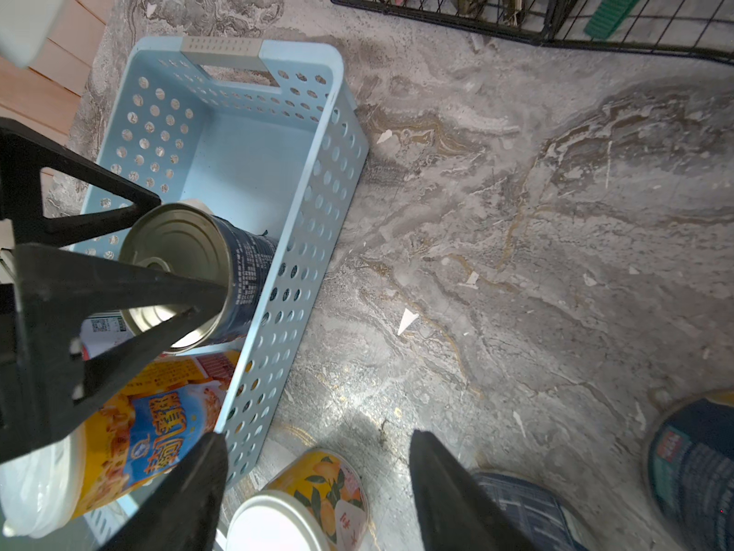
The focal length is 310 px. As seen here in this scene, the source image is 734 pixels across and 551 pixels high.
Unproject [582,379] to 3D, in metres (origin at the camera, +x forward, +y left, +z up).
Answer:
(0.193, -0.117, -0.054)

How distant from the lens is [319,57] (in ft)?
0.552

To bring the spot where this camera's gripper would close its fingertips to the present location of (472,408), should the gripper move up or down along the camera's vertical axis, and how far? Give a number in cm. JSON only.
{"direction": "down", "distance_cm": 2.8}

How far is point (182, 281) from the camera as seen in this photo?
11.6 cm

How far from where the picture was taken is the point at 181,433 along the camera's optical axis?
0.173 meters

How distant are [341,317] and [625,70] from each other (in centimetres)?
22.3

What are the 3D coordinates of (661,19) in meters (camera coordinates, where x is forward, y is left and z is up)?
(0.198, -0.161, 0.133)

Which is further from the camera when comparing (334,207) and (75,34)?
(75,34)

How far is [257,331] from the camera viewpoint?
0.540ft

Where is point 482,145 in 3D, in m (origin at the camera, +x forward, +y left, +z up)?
(0.221, -0.075, 0.082)

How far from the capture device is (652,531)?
0.590ft

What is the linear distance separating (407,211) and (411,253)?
0.029 meters

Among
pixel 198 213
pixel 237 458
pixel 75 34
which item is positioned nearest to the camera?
pixel 198 213

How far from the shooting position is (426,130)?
234 millimetres

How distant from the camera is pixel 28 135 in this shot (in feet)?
0.380

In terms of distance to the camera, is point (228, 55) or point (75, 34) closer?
point (228, 55)

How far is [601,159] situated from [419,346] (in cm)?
14.8

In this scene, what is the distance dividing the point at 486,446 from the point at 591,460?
0.050 metres

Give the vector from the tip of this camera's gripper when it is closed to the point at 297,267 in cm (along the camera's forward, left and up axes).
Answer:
(9.5, 3.1, 5.4)

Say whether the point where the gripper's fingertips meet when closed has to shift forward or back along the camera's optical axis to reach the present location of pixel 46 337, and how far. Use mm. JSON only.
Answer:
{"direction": "back", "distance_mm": 18}

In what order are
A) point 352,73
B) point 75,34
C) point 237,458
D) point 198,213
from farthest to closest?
point 75,34
point 352,73
point 237,458
point 198,213

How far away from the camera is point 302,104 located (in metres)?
0.224

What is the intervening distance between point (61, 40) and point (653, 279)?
736 mm

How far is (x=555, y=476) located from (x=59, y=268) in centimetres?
25.0

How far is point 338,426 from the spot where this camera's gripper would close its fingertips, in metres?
0.148

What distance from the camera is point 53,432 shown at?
3.60 inches
